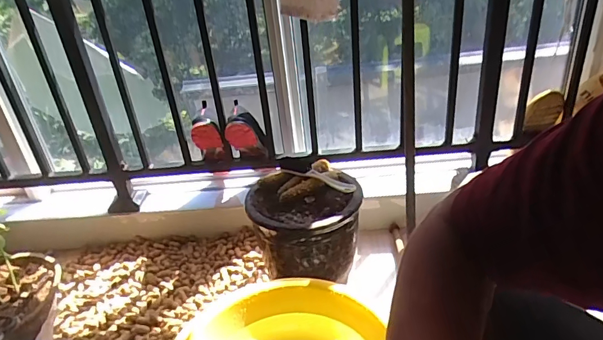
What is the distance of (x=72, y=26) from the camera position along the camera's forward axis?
1080 mm

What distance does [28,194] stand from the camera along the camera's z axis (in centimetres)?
145.0

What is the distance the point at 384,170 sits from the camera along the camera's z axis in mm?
1418

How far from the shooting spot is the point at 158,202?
4.823ft

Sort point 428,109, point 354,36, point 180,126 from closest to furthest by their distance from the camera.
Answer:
point 354,36 → point 180,126 → point 428,109

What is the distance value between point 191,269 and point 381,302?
0.54 metres

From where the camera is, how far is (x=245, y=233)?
4.447 ft

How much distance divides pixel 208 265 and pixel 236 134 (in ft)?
1.25

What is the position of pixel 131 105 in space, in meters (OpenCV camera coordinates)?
(-0.485, -0.184, 1.269)

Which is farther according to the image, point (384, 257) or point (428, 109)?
point (428, 109)

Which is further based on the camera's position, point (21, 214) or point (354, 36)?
point (21, 214)

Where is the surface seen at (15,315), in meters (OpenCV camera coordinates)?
(-0.686, 0.349, 1.064)

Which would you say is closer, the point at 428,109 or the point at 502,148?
the point at 502,148

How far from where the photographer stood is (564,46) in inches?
47.22

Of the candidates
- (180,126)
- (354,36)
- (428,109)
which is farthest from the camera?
(428,109)

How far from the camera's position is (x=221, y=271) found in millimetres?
1227

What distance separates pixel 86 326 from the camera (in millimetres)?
1112

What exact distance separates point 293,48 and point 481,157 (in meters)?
0.63

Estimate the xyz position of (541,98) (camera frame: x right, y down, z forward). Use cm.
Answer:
(66.6, -19.7, 122.9)

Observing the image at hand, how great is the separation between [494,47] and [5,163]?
57.69 inches

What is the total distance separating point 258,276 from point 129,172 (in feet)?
1.67

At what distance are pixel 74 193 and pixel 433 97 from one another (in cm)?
121.3

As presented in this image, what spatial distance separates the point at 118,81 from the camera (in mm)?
1218
